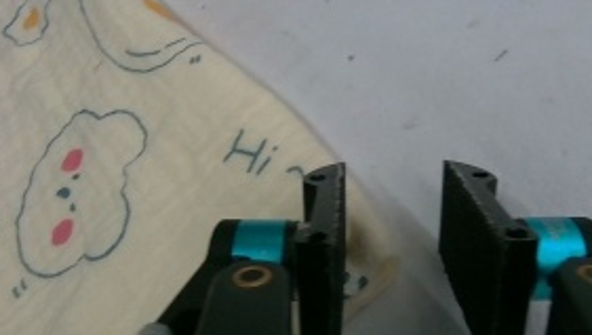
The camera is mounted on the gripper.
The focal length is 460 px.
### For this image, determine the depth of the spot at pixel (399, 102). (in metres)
0.127 m

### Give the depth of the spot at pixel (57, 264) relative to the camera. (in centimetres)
14.4 cm

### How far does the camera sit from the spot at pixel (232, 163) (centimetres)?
13.8 cm

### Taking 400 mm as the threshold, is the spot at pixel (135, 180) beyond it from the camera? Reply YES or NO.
NO

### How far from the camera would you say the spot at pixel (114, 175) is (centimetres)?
15.2 cm

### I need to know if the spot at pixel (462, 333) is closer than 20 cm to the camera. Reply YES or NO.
YES

